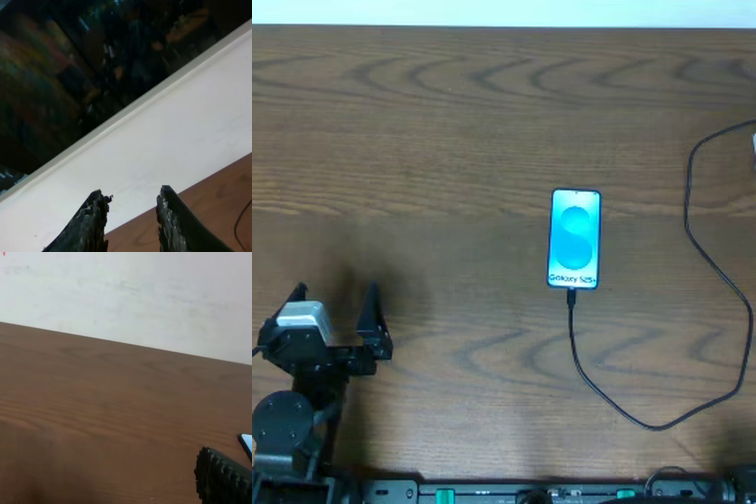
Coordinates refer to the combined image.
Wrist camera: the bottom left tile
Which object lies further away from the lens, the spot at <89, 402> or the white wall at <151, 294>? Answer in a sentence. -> The white wall at <151, 294> is farther.
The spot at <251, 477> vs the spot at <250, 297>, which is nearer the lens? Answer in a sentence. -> The spot at <251, 477> is in front.
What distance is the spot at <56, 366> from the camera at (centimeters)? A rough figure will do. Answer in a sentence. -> It's roughly 44 centimetres from the lens.
